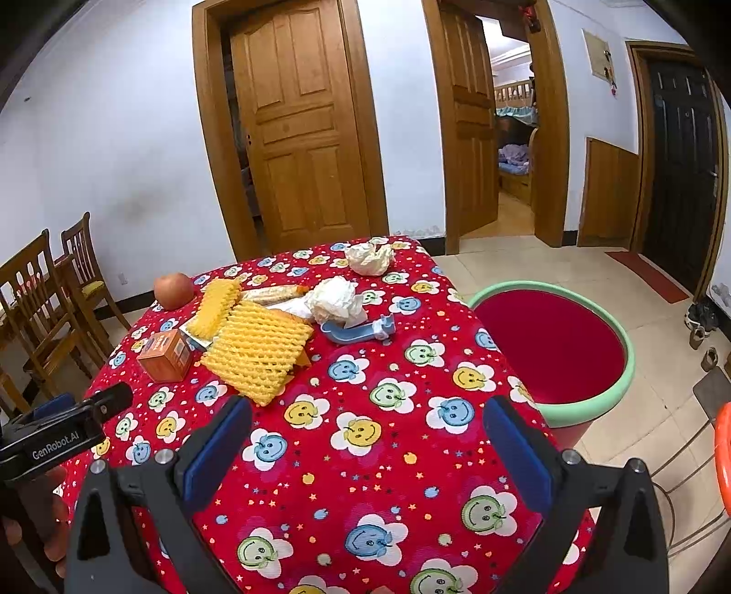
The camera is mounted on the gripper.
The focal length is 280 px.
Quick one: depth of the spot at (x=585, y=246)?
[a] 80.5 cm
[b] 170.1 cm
b
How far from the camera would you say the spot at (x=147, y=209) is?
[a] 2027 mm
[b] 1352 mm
b
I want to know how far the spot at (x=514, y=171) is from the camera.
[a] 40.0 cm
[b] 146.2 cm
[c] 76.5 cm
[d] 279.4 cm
d
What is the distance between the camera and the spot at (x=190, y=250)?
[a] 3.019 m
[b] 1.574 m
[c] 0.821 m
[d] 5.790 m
b
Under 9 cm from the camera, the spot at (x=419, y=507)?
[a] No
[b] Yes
a
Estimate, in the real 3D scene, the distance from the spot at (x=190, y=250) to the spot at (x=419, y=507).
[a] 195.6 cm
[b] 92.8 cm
a
